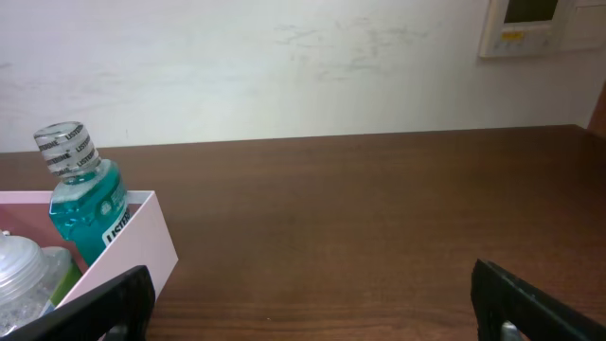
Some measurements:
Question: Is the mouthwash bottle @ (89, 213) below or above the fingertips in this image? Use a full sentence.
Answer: The mouthwash bottle @ (89, 213) appears above the fingertips in the image.

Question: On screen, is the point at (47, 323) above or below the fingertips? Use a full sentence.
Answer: In the image, the point at (47, 323) is below the fingertips.

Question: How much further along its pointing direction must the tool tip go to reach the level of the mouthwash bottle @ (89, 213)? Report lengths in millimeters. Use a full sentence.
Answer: Along where the gripper points, the separation between its tips and the mouthwash bottle @ (89, 213) is 117 millimeters.

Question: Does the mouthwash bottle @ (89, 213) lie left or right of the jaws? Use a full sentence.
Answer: For alignment with the mouthwash bottle @ (89, 213), the direction of travel is left.

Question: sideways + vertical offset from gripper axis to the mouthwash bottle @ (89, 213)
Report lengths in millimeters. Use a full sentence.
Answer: The in-plane displacement from the gripper axis to the mouthwash bottle @ (89, 213) amounts to 156 millimeters to the left and 51 millimeters down.

